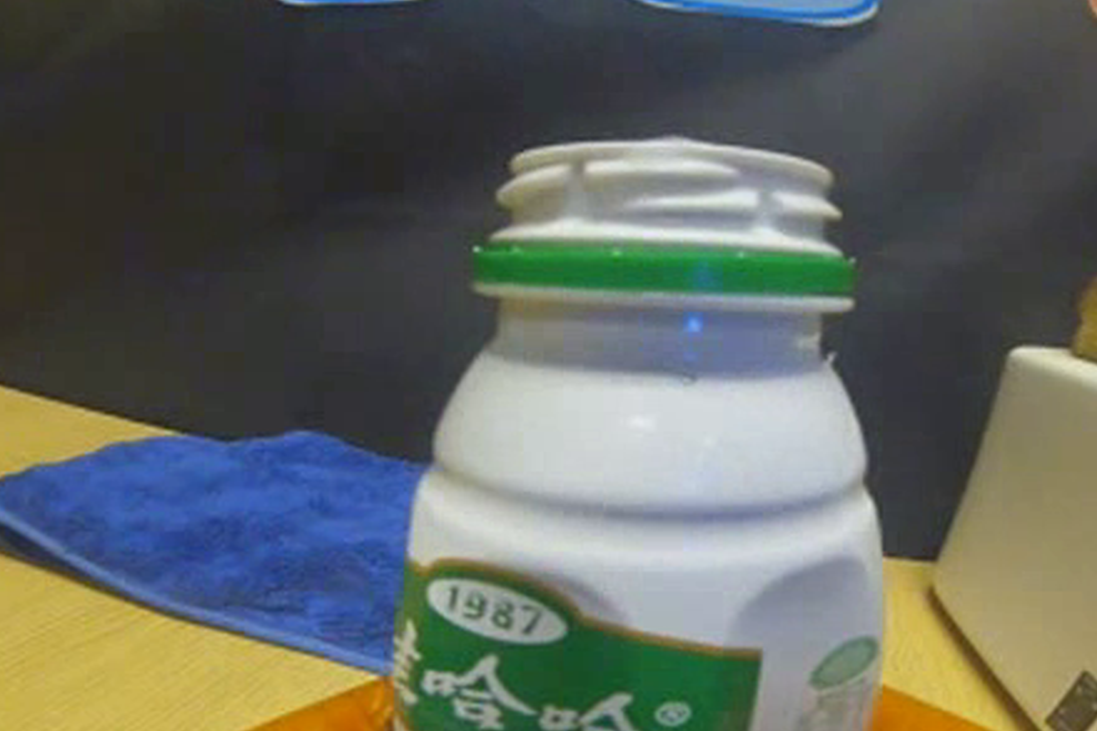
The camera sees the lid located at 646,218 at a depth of 8.5 cm.
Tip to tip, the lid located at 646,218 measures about 3.6 cm.
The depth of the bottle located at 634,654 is 8.1 cm.
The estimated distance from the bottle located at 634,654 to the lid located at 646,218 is 5.2 cm.
